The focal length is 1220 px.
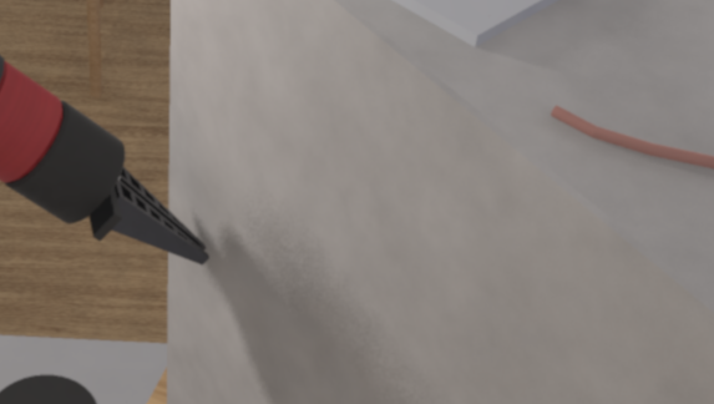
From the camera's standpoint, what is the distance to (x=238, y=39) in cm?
66.2

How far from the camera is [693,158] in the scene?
1.654ft

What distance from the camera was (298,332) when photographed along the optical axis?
2.360ft

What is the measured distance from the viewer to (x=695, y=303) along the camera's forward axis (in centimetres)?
44.8

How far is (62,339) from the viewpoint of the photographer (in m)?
1.21

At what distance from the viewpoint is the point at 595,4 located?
597 mm

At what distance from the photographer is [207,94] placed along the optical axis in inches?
28.14
